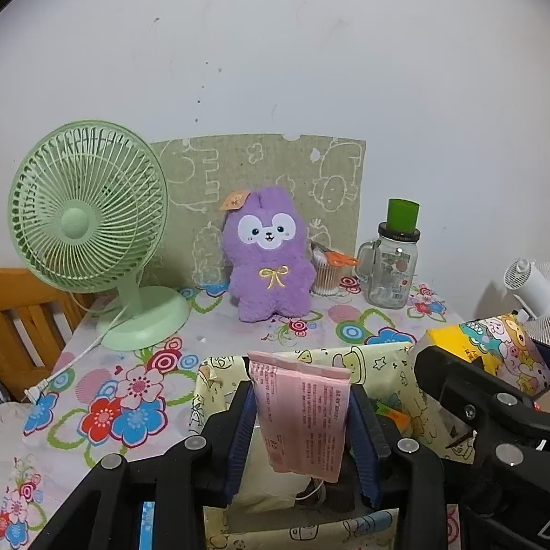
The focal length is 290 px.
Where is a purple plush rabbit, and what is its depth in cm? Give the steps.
Location: (270, 265)
Edges: (228, 261), (307, 248)
Apparent size = sqrt((307 - 228)^2 + (261 - 248)^2) = 80 px
Physical size: about 12.5 cm
Distance = focal length * physical size / apparent size = 290 * 12.5 / 80 = 45.3 cm
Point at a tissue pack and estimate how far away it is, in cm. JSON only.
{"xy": [500, 349], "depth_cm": 10.8}
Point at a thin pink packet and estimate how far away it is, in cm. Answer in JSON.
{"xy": [302, 419], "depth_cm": 10.9}
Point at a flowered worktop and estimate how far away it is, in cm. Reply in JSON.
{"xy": [118, 400], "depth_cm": 29.3}
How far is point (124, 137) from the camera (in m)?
0.212
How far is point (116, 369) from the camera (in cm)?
33.4
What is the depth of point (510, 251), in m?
0.651
